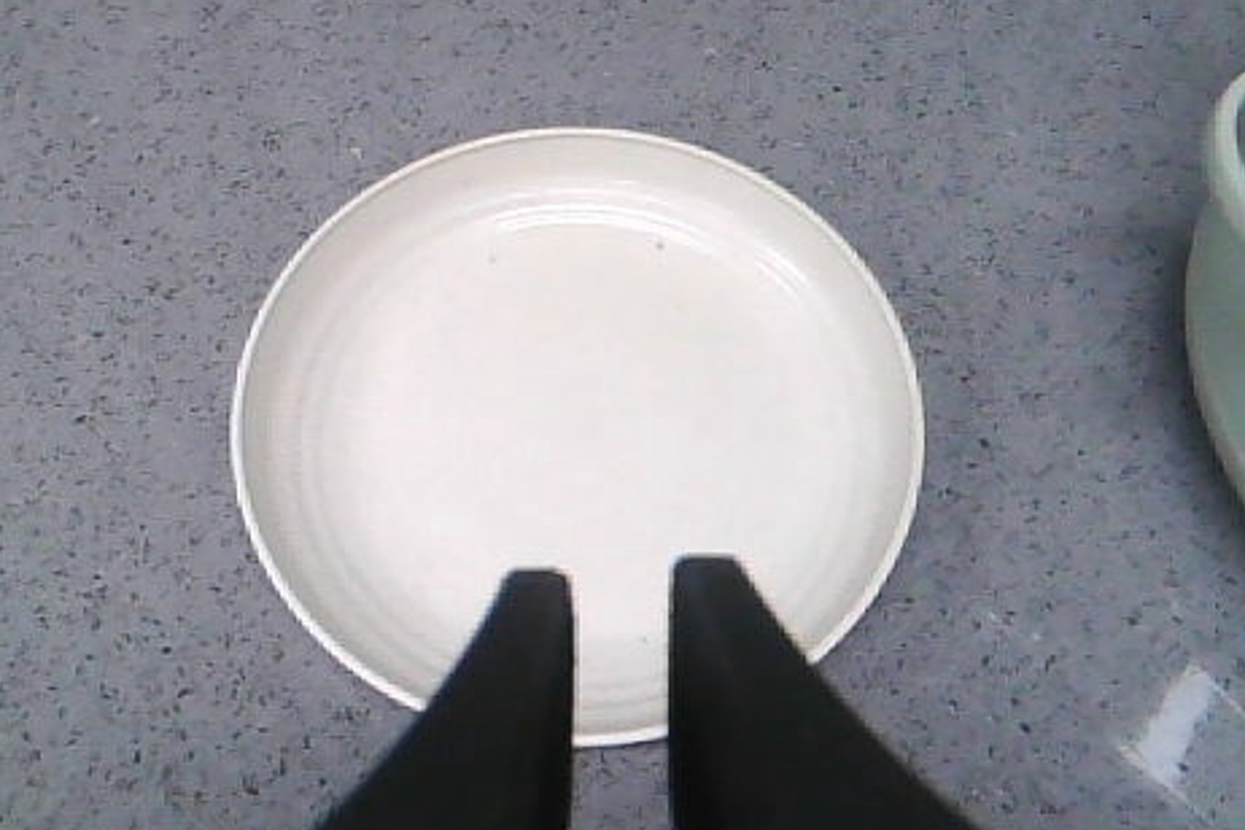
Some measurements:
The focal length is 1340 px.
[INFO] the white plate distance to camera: 41.3 cm
